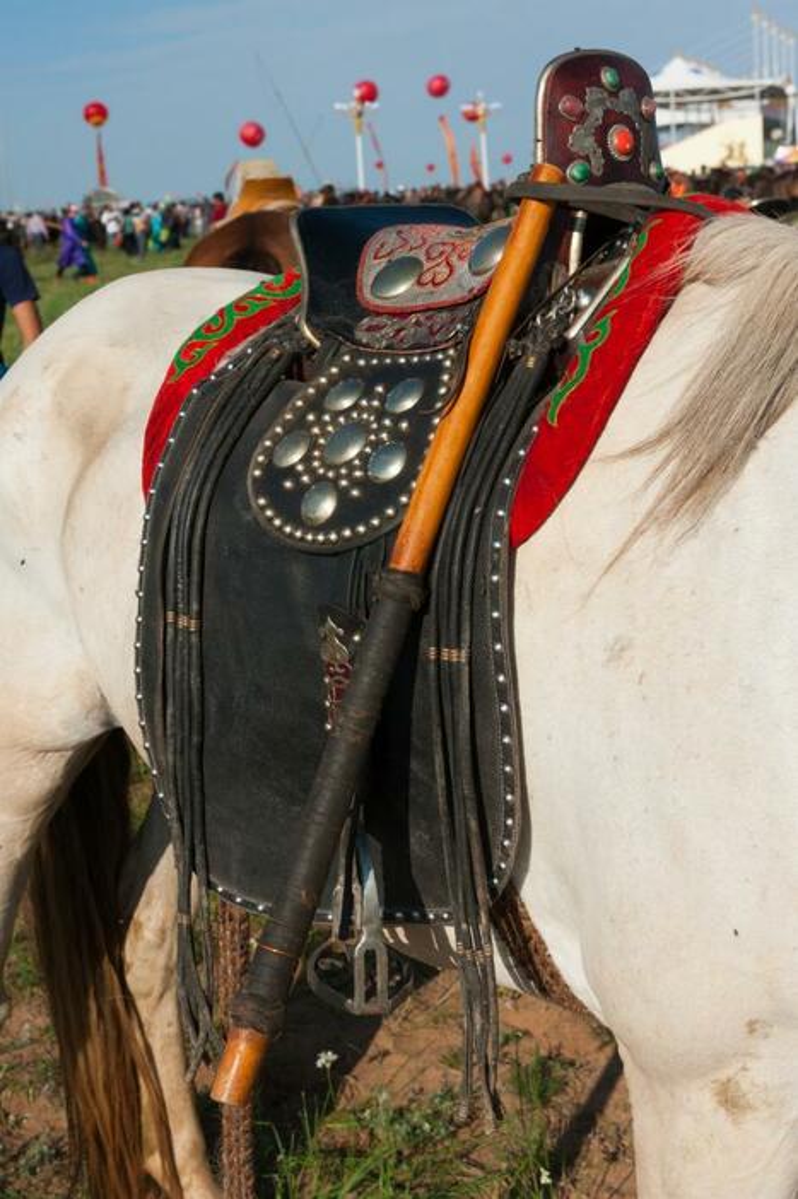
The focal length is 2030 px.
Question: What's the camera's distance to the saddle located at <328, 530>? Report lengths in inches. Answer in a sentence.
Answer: The camera sees the saddle located at <328, 530> at a depth of 76.9 inches.

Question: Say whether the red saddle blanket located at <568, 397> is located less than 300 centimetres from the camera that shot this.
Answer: yes

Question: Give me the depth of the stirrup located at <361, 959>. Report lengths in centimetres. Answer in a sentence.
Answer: The estimated depth of the stirrup located at <361, 959> from the camera is 199.8 centimetres.

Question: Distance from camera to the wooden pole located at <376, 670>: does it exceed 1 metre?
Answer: yes

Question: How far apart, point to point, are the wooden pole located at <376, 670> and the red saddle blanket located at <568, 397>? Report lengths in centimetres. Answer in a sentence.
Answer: The straight-line distance between the wooden pole located at <376, 670> and the red saddle blanket located at <568, 397> is 30.4 centimetres.

